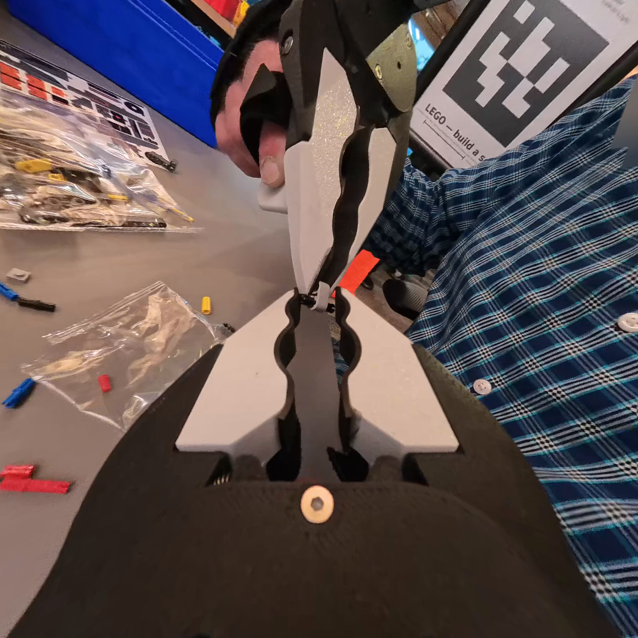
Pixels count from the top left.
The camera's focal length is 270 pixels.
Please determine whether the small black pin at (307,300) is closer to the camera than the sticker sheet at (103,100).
Yes
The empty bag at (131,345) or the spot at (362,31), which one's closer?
The spot at (362,31)
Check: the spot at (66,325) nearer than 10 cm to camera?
No
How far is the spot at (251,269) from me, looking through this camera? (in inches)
12.8 in
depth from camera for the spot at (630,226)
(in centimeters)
17.5 cm
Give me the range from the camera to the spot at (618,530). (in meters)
0.119 m
